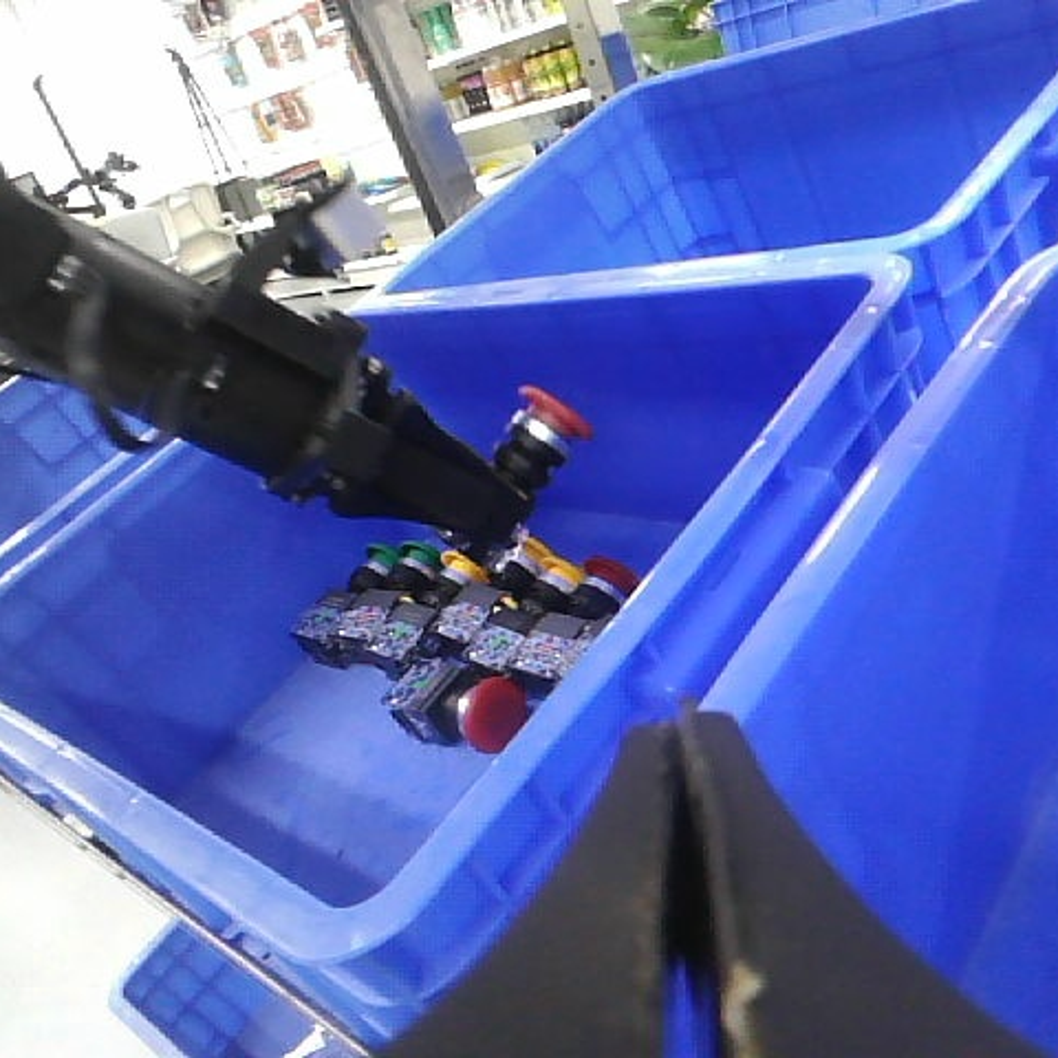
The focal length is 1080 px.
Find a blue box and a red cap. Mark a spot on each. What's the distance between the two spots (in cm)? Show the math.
Blue box: pixel (959, 137), depth ≈ 73.0 cm
Red cap: pixel (499, 710), depth ≈ 54.8 cm
Difference across the image ≈ 44.9 cm
Depth difference = 73.0 − 54.8 = 18.2 cm
Total distance = √(difference across the image² + depth difference²) = √(44.9² + 18.2²) = 48.4 cm
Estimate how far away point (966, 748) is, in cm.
35.5
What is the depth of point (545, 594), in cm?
59.2
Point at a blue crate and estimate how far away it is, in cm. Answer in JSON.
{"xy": [1052, 693], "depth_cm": 40.3}
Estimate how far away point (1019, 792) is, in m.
0.387
